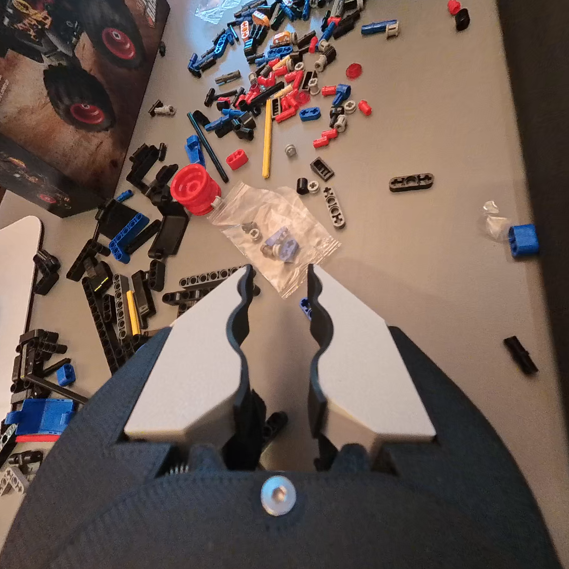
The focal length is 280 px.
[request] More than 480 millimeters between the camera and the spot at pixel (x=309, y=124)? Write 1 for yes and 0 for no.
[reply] 0
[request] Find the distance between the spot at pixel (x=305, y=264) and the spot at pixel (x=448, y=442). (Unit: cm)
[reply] 12.4 centimeters
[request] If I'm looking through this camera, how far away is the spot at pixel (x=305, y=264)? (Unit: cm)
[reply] 17.3 centimeters
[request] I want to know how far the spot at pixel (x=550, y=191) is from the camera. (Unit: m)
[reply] 0.132 meters
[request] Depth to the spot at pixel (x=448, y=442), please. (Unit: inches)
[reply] 2.4 inches
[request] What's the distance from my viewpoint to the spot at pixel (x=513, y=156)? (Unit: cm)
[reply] 15.4 centimeters
